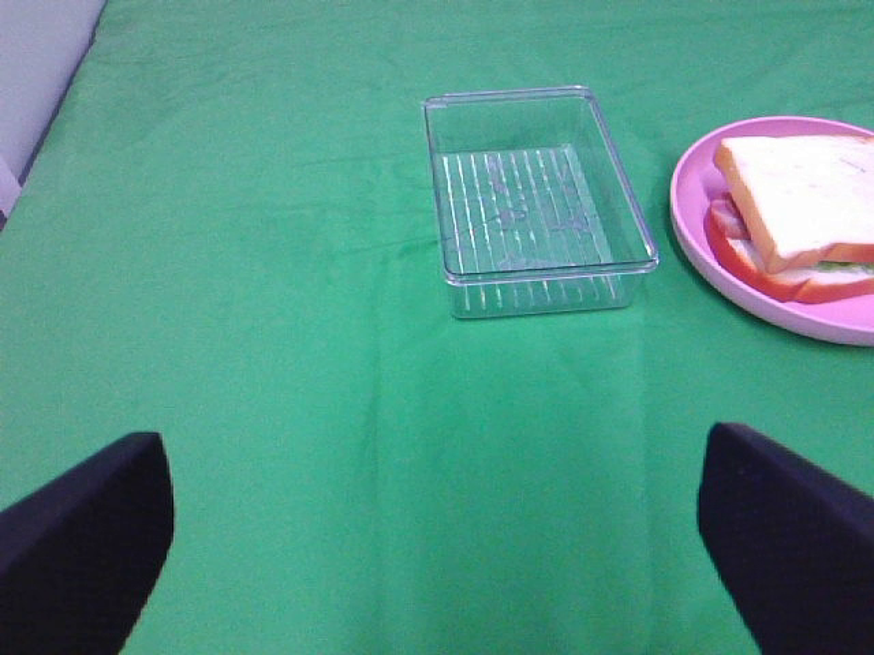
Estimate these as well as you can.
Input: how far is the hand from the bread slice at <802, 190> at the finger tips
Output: 0.44 m
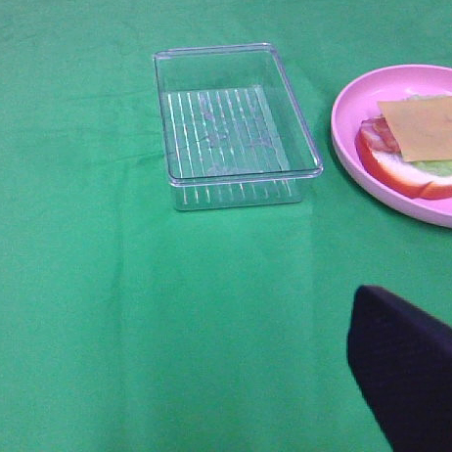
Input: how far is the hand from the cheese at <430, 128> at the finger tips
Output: 0.45 m
